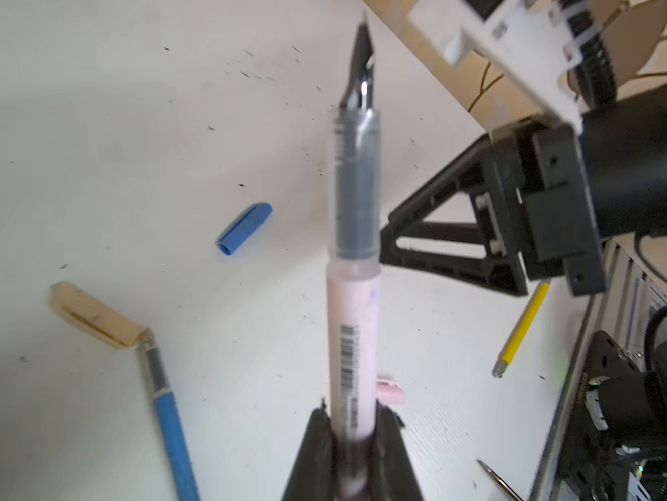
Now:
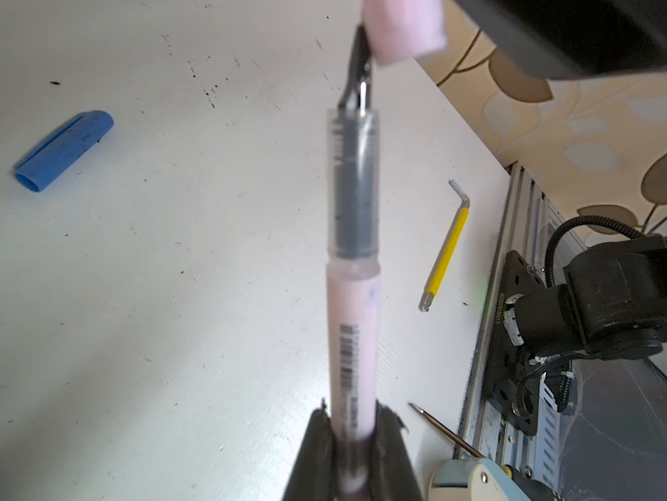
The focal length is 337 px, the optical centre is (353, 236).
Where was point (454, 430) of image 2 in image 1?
[524, 499]
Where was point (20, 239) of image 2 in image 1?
[218, 284]
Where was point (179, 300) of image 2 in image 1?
[302, 337]
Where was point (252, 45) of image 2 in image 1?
hidden
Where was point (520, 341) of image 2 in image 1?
[604, 425]
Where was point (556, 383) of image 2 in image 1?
[657, 488]
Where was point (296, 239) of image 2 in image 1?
[386, 300]
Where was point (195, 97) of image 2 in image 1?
[321, 190]
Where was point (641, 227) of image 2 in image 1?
out of view
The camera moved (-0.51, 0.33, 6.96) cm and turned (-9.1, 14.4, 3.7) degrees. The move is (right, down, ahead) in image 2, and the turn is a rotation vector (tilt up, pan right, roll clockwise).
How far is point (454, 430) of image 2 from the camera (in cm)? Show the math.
Match in image 1: (524, 499)
Lens distortion: small, but non-square pixels can throw off triangulation
Depth by eye ≈ 28.1 cm
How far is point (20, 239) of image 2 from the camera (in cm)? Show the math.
Match in image 1: (218, 284)
Lens distortion: small
With the camera's turn undone = (218, 284) rotated by (9.1, -14.4, -3.7) degrees = (111, 246)
Shift in x = 111 − 20 = 91 px
Pixels from centre = 111 − 353 = -242 px
Depth = (focal length × move right − pixels from centre × move ahead) ÷ shift = (337 × (-0.51) − (-242) × 6.96) ÷ 91 = (-171.87 − (-1684.32)) ÷ 91 = 1512.45 ÷ 91 = 16.6 cm
